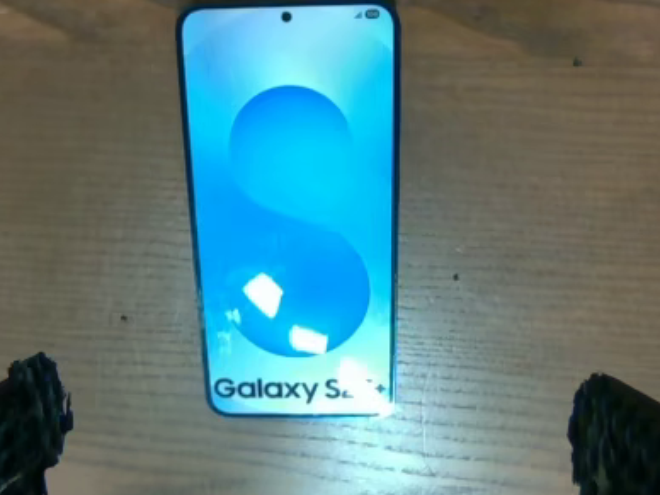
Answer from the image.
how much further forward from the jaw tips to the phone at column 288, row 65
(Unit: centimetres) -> Roughly 12 centimetres
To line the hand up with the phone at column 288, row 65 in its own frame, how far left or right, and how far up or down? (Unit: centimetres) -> Left by 1 centimetre and up by 3 centimetres
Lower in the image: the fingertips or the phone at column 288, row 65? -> The fingertips
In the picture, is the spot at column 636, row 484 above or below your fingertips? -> Below
